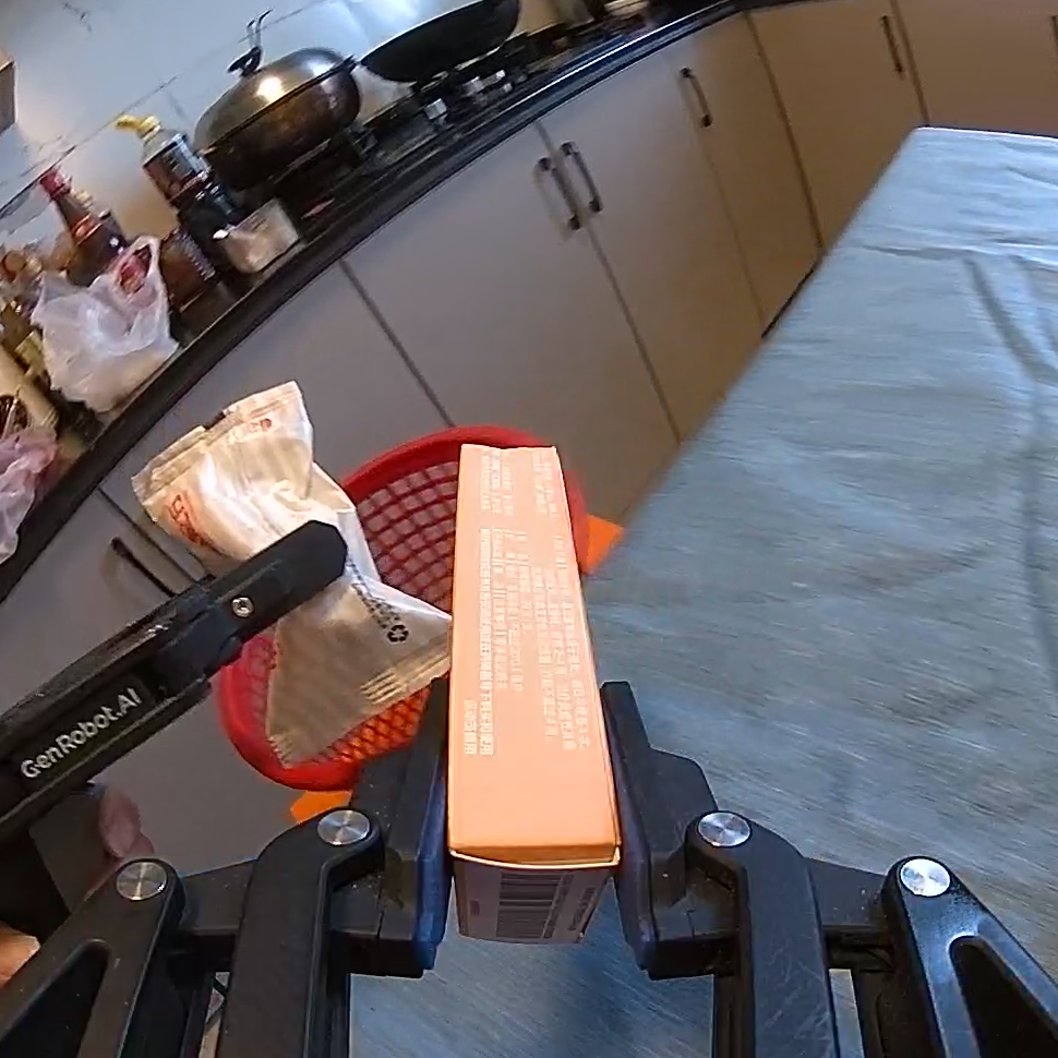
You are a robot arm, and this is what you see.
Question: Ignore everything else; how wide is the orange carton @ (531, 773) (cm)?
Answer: 2.3 cm

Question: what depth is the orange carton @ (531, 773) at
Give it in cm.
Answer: 8.9 cm

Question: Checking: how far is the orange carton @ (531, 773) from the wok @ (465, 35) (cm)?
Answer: 122.3 cm

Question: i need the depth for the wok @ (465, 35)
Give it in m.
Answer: 0.930 m

